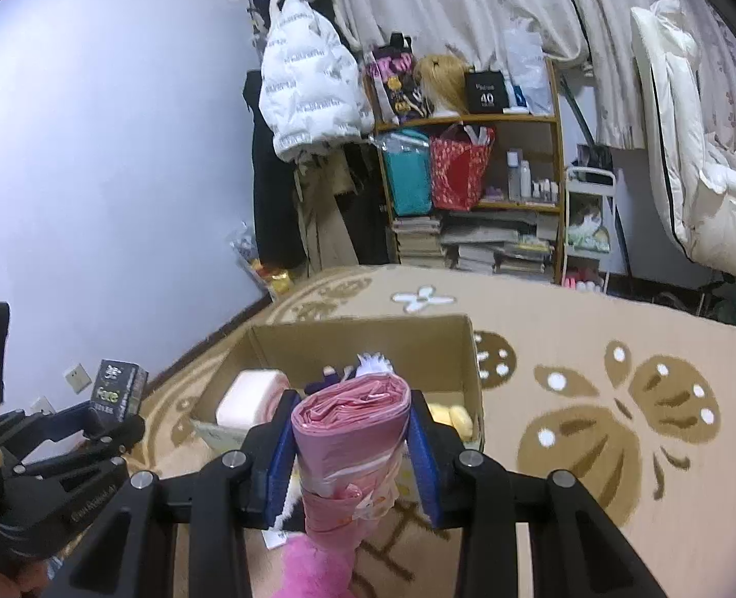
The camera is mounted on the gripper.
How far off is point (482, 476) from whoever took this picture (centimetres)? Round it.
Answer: About 7 centimetres
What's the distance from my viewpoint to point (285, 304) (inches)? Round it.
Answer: About 26 inches
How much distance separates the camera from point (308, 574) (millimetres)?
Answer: About 165 millimetres
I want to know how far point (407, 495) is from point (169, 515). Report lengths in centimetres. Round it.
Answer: About 23 centimetres
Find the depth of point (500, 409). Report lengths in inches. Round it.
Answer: About 13 inches
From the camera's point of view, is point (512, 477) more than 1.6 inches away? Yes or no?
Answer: Yes
